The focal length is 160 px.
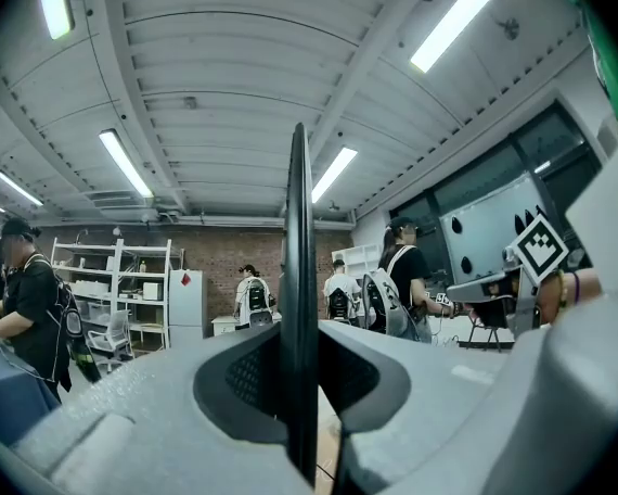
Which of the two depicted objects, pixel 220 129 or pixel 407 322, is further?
pixel 220 129

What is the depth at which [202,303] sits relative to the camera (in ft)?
7.202

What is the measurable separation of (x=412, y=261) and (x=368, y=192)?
8.823ft

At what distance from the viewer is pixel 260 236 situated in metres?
3.425

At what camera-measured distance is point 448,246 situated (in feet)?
7.722

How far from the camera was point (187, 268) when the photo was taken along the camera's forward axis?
2.689 m

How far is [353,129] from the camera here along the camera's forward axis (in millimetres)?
1712

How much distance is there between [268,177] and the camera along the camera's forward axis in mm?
2443

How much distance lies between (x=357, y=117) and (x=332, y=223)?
7.524 feet

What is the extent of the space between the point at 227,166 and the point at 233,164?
0.113m

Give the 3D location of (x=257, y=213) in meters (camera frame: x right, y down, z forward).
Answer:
(-1.168, -0.776, 3.563)

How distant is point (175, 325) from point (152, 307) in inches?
24.46

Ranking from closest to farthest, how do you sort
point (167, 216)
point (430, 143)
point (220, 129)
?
point (220, 129) < point (430, 143) < point (167, 216)

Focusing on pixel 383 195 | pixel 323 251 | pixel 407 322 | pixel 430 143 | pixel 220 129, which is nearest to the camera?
pixel 407 322

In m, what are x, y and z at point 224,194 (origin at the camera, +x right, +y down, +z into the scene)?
(-1.531, -0.959, 2.694)

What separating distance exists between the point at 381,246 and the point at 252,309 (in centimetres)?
277.9

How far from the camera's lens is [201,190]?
2433 mm

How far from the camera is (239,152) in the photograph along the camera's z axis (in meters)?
1.838

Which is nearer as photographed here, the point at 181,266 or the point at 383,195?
the point at 181,266

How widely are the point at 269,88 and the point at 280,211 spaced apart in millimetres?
2370

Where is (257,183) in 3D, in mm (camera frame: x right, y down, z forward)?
(-863, -1071, 2567)

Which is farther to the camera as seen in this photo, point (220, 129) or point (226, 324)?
point (226, 324)

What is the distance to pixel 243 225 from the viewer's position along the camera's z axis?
124.09 inches
